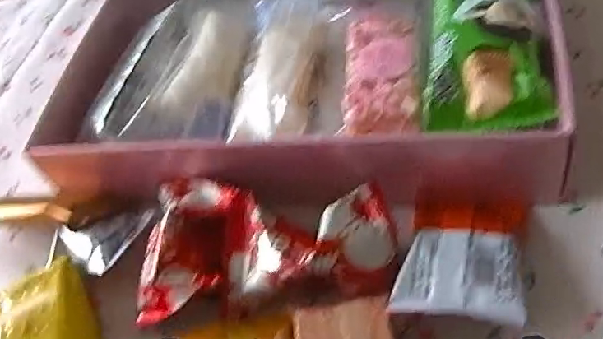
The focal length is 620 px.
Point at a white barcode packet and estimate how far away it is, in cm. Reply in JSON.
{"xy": [454, 271], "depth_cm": 21.7}
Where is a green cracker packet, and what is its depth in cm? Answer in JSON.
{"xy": [485, 82], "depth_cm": 24.2}
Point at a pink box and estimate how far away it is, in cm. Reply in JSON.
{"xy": [526, 168], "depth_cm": 22.7}
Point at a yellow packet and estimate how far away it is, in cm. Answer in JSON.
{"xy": [43, 323], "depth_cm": 22.6}
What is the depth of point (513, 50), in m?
0.246
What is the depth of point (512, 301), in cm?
20.5
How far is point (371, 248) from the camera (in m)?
0.225
